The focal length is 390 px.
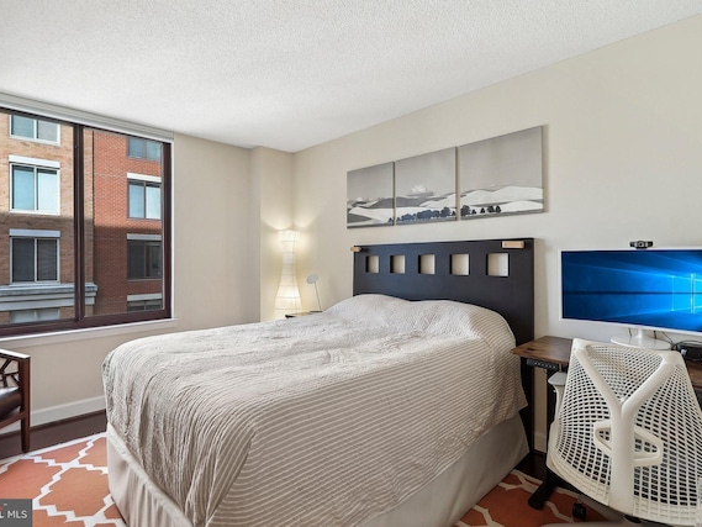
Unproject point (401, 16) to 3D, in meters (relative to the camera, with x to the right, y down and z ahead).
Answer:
(0.26, -1.27, 2.03)

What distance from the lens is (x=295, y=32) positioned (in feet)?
7.07

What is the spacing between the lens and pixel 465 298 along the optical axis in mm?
2969

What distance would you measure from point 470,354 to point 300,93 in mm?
2187

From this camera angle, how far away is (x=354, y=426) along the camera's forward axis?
4.83 feet

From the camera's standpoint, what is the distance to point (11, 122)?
3.01 m

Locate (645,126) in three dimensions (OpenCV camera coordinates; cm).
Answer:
(164, -76, 223)

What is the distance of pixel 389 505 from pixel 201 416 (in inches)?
31.7

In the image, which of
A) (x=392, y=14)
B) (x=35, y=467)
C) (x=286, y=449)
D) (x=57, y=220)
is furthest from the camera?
(x=57, y=220)

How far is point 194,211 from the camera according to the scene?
12.8ft

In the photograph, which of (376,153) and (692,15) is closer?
(692,15)

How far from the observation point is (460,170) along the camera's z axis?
3.02m

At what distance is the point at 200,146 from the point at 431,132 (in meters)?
2.31

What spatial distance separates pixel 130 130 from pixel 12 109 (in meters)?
0.80

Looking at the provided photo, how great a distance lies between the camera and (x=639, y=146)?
2.25 metres

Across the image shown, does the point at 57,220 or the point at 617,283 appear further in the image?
the point at 57,220

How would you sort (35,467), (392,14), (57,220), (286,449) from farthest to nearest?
(57,220) → (35,467) → (392,14) → (286,449)

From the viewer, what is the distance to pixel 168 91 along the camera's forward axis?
2.85 m

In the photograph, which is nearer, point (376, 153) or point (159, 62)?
point (159, 62)

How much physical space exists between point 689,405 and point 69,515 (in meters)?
2.74

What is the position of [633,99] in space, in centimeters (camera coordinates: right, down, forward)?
(160, -93, 227)

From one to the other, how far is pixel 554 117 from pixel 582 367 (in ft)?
5.78

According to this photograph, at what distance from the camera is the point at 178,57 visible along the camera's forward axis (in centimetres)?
236
